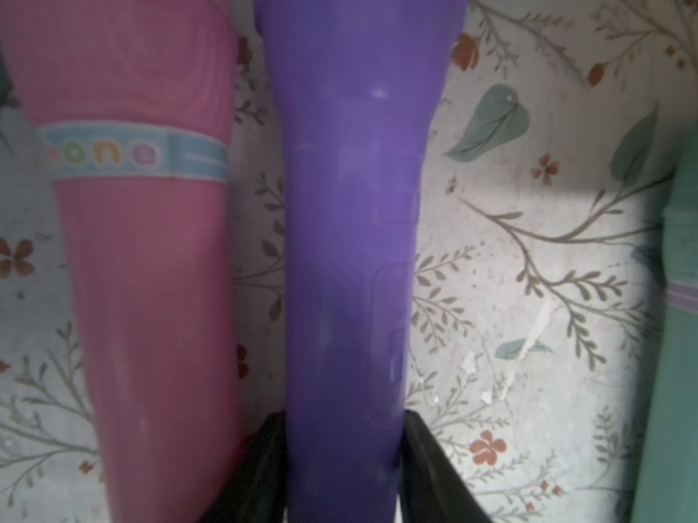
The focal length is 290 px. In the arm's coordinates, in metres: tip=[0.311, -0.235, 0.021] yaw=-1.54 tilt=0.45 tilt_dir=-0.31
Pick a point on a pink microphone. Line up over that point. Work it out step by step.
Pink microphone: pixel (122, 69)
Spot straight below the gripper: (338, 426)
Offset right in the image: about -0.044 m
Offset up in the image: about 0.085 m
Image right, in the arm's axes = (cos(yaw), sin(yaw)) = (cos(-1.54), sin(-1.54)) = (0.031, -1.000)
Image up, in the arm's axes = (-sin(yaw), cos(yaw)) = (1.000, 0.031)
Move = offset right * image right + offset up * image up = -0.044 * (0.031, -1.000) + 0.085 * (1.000, 0.031) = (0.084, 0.047) m
Goal = tip + move = (0.311, -0.235) + (0.084, 0.047) = (0.395, -0.188) m
Length of the move = sqrt(0.084^2 + 0.047^2) = 0.096 m
Lined up before moving (within 0.02 m)? 0.096 >= 0.02, so no
